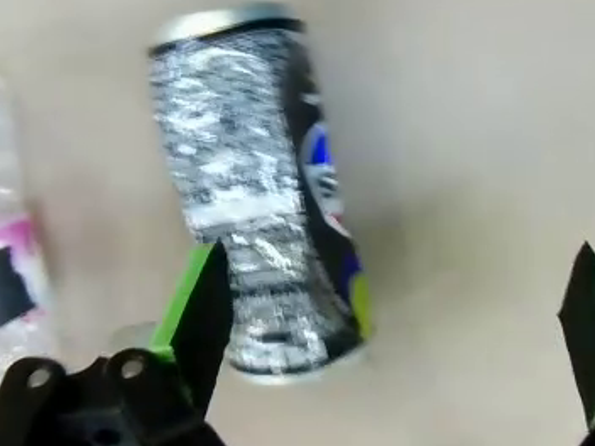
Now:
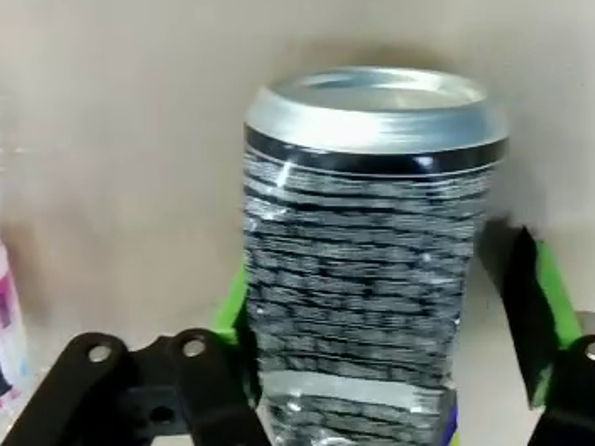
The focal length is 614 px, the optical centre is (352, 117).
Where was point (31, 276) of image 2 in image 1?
[45, 238]
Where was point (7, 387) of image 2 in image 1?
[32, 304]
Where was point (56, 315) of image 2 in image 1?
[67, 266]
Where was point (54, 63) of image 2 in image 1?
[48, 72]
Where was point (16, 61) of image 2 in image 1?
[21, 78]
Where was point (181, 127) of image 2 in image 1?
[137, 94]
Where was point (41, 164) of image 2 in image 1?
[45, 146]
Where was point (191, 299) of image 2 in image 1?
[163, 221]
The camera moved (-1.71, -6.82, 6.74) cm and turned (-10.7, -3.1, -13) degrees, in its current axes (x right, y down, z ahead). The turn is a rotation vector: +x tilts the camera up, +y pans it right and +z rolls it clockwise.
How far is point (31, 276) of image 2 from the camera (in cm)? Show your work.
Match in image 1: (45, 238)
Lens distortion: too large to triangulate
Estimated depth ≈ 16.1 cm
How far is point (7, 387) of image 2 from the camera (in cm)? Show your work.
Match in image 1: (32, 304)
Lens distortion: too large to triangulate
Estimated depth ≈ 13.5 cm
